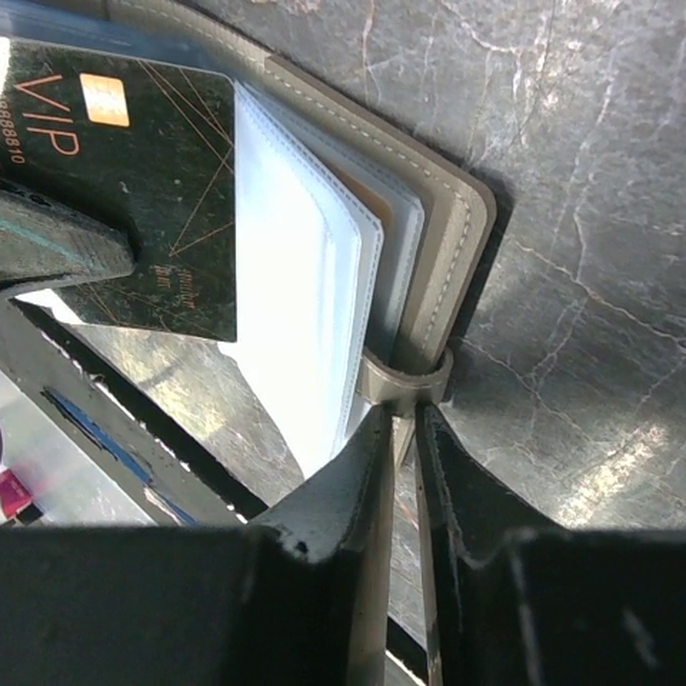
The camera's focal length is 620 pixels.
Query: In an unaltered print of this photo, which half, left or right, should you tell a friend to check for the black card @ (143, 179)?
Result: left
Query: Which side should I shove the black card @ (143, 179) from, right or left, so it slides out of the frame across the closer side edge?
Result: right
